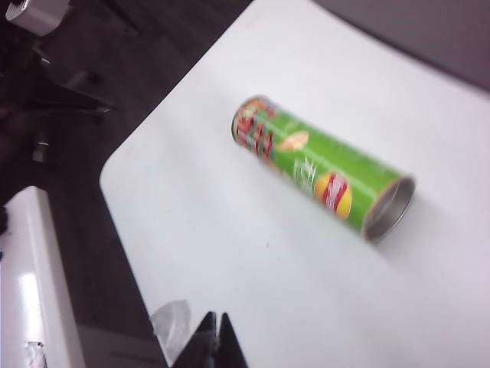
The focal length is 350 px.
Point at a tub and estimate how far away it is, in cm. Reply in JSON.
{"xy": [321, 165], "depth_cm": 33.1}
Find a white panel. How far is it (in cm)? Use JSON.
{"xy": [31, 292], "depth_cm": 47.4}
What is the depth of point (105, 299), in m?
1.50
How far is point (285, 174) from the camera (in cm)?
37.7
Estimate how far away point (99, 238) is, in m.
1.68
